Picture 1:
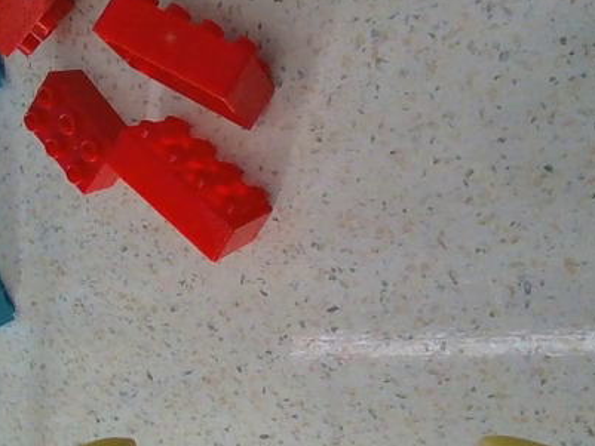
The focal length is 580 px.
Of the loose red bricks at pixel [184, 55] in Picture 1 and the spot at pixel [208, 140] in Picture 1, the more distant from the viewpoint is the spot at pixel [208, 140] in Picture 1.
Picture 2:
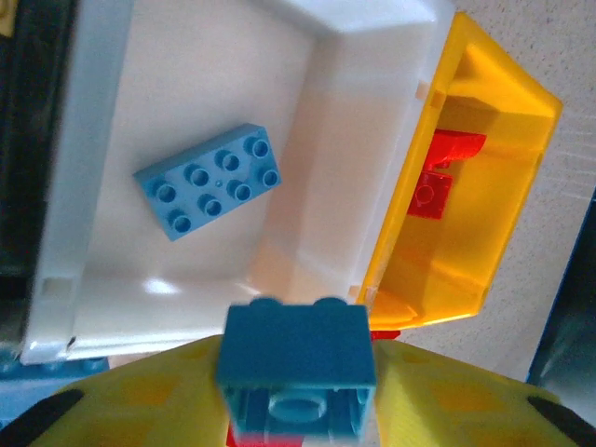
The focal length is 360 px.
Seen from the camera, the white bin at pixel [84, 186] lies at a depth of 9.2cm.
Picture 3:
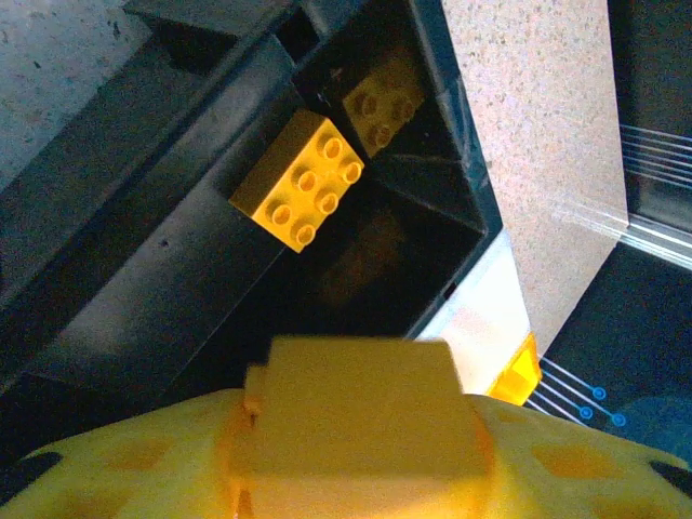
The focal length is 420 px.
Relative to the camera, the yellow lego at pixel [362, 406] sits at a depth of 7.4cm.
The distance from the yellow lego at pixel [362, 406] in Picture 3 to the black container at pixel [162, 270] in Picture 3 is 11.6cm.
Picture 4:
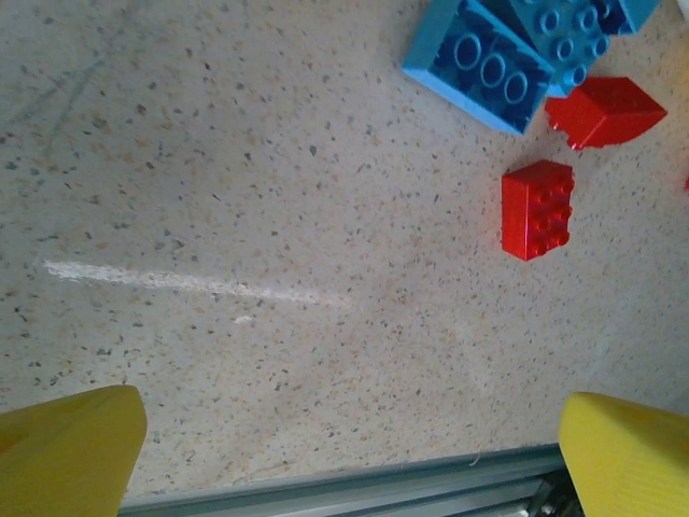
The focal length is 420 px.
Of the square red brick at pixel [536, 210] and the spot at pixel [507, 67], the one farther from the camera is the square red brick at pixel [536, 210].
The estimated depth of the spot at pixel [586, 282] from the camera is 30.7cm.
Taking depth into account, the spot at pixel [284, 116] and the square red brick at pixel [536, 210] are 14.2cm apart.
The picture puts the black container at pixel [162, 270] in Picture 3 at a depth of 16.2cm.
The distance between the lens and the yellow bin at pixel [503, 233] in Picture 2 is 22.6cm.
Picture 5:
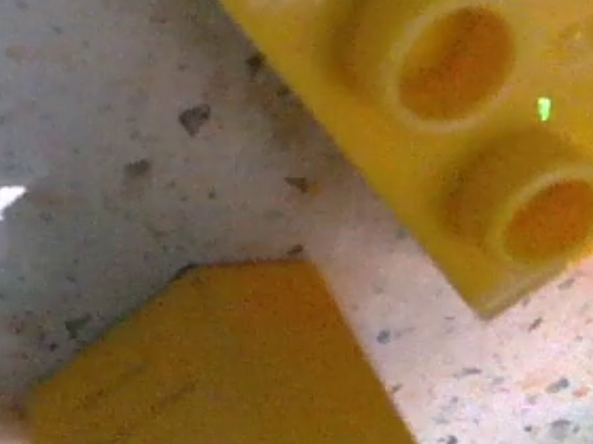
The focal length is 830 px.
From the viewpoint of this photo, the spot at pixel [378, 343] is 9.8cm away.
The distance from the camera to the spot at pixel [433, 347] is 10.1cm.
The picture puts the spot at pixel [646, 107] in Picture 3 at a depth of 40.9cm.
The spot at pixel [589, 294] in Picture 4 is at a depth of 31.4cm.
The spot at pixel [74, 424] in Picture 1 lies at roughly 35.7cm from the camera.
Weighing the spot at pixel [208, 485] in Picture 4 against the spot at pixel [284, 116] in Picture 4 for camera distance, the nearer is the spot at pixel [284, 116] in Picture 4.
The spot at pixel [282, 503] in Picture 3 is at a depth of 6.5cm.
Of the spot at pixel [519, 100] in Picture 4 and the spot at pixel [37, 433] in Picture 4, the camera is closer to the spot at pixel [37, 433] in Picture 4.
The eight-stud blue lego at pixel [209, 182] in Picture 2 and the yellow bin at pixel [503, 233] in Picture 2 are 18.2cm apart.
